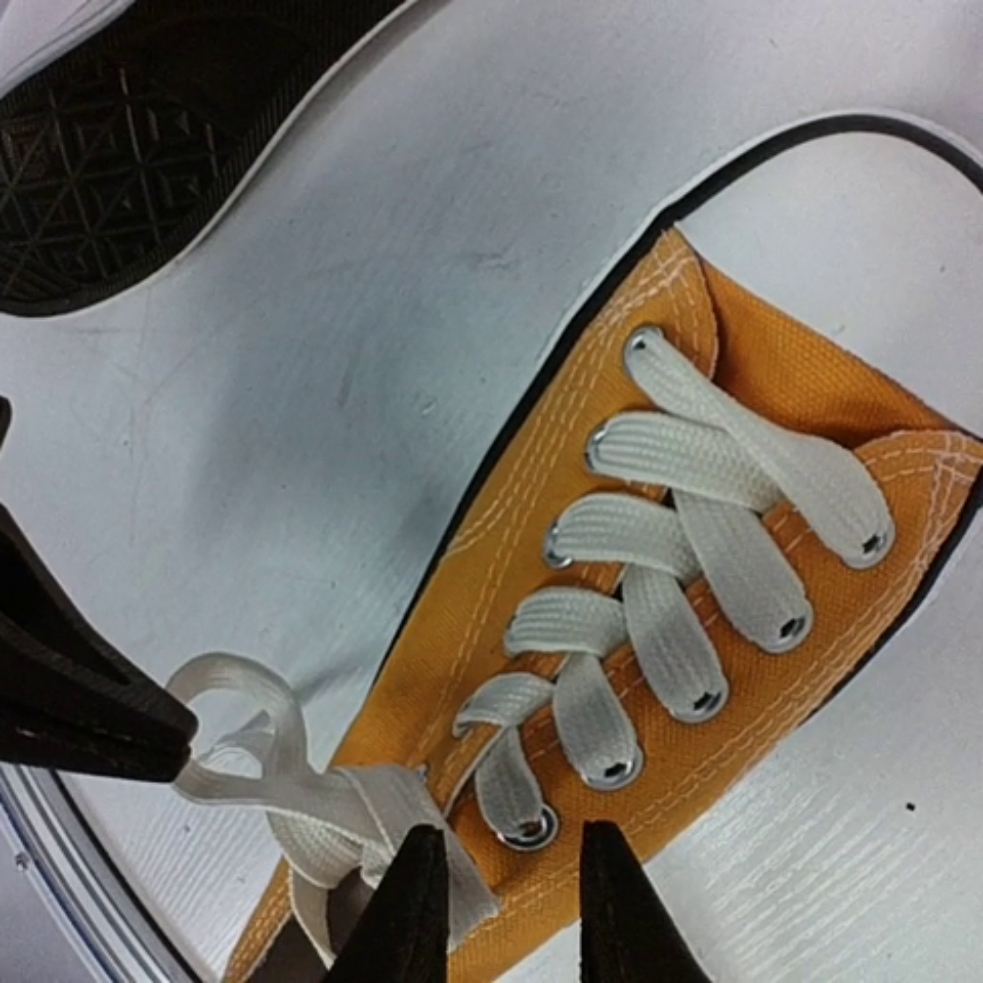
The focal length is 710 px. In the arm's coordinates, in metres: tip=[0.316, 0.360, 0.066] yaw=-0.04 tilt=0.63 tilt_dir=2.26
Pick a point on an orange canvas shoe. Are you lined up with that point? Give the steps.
Orange canvas shoe: at (746, 465)
Where the gripper would land if lowered straight down: (549, 828)
Offset right in the image ≈ 0.026 m
Offset up in the image ≈ 0.055 m
Image right, in the arm's axes = (cos(yaw), sin(yaw)) = (cos(-0.04), sin(-0.04)) = (0.999, -0.040)
Image up, in the arm's axes = (-sin(yaw), cos(yaw)) = (0.040, 0.999)
Move = offset right * image right + offset up * image up = 0.026 * (0.999, -0.040) + 0.055 * (0.040, 0.999) = (0.028, 0.054) m
New position = tip + move = (0.316, 0.360) + (0.028, 0.054) = (0.344, 0.414) m
Distance to move = sqrt(0.028^2 + 0.054^2) = 0.061 m
Lined up (within 0.02 m)? 0.061 >= 0.02, so no
